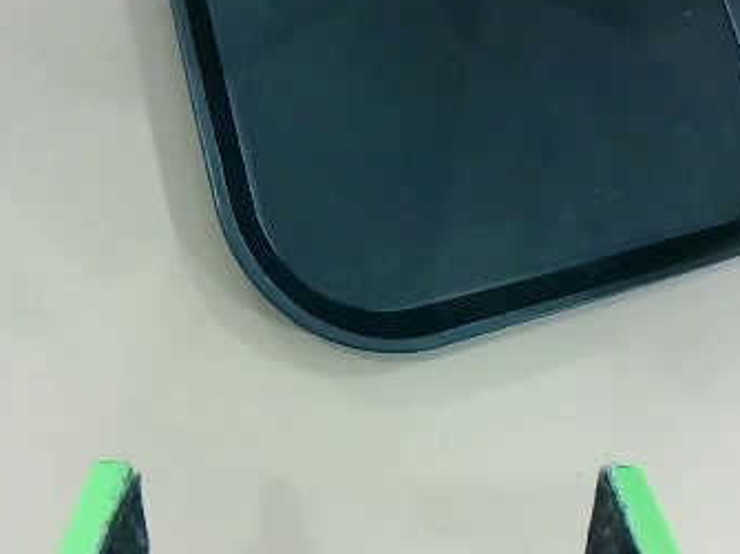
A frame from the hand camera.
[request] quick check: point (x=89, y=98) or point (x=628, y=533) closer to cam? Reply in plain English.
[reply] Of point (x=89, y=98) and point (x=628, y=533), nearest the camera position is point (x=628, y=533).
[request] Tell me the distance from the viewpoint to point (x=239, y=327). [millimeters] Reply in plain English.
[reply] In this image, the depth of point (x=239, y=327) is roughly 257 millimetres.
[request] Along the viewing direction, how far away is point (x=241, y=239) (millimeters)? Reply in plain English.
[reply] Looking through the camera, point (x=241, y=239) is about 247 millimetres away.
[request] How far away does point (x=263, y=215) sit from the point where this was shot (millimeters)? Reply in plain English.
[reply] The distance between the lens and point (x=263, y=215) is 260 millimetres.
